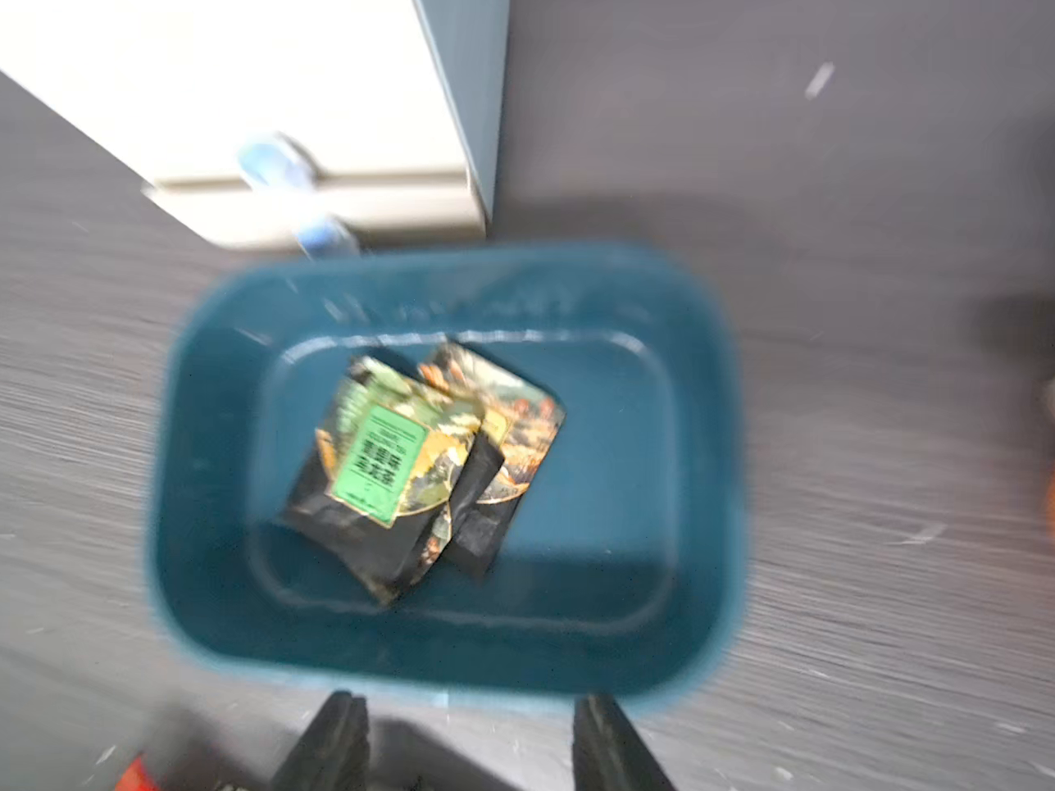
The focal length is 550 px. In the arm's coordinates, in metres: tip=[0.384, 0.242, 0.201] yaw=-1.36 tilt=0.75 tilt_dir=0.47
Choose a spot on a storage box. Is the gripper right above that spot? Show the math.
Storage box: pixel (200, 452)
Going straight down, the gripper lands at: (573, 618)
Error right in the image ~ -0.169 m
Error up in the image ~ 0.068 m
Image right, in the arm's axes = (cos(yaw), sin(yaw)) = (cos(-1.36), sin(-1.36)) = (0.209, -0.978)
Image up, in the arm's axes = (-sin(yaw), cos(yaw)) = (0.978, 0.209)
Move = error right * image right + error up * image up = -0.169 * (0.209, -0.978) + 0.068 * (0.978, 0.209) = (0.031, 0.179) m
Target = tip + move = (0.384, 0.242) + (0.031, 0.179) = (0.415, 0.421) m
Distance to move = sqrt(0.031**2 + 0.179**2) = 0.182 m
Lined up (within 0.02 m)? 0.182 >= 0.02, so no
